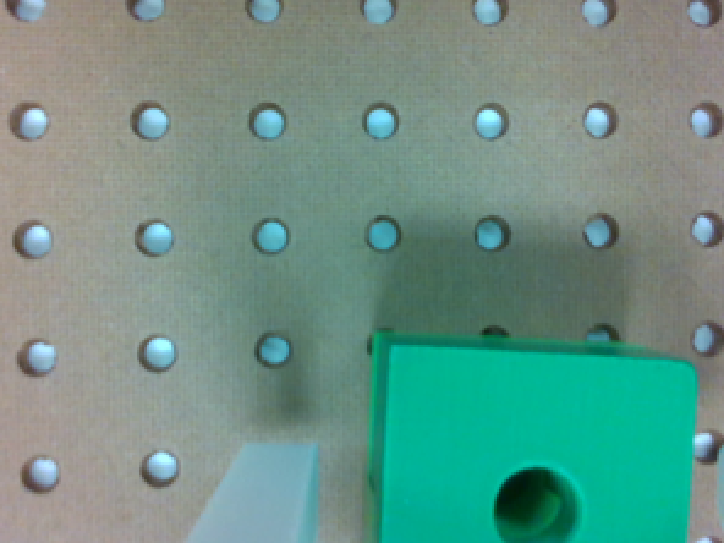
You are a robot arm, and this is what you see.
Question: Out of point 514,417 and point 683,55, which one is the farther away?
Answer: point 683,55

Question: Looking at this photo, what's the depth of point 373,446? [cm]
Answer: ~16 centimeters

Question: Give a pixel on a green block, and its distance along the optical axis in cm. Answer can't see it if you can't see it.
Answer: 529,458, 14 centimeters

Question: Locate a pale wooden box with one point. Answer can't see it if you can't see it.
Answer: can't see it

